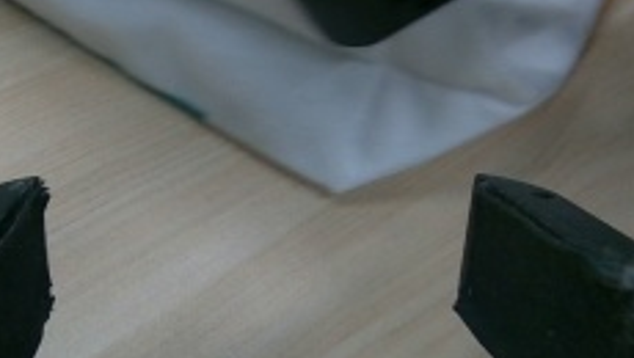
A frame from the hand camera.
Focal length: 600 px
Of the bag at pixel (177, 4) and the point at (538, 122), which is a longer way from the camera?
The point at (538, 122)
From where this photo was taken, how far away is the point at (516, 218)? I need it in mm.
90 mm
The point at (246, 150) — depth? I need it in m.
0.182 m
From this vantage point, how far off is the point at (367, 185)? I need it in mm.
186 mm
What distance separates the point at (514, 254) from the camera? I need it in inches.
3.6 in
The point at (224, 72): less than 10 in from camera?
Yes
